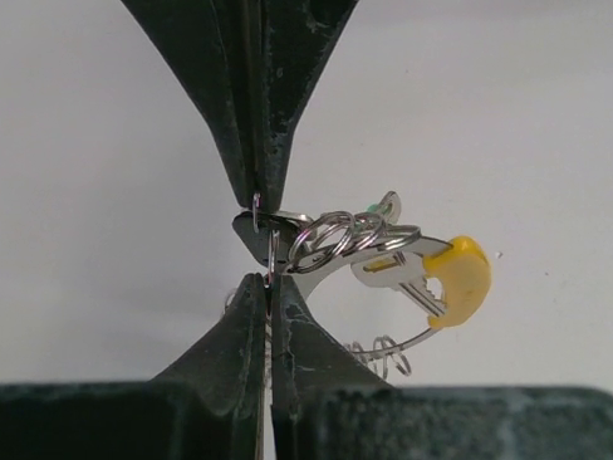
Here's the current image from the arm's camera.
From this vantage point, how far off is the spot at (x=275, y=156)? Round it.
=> Approx. 0.13 metres.
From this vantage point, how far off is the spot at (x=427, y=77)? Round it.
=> Approx. 0.39 metres.
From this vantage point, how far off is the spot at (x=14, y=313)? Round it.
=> Approx. 0.44 metres.
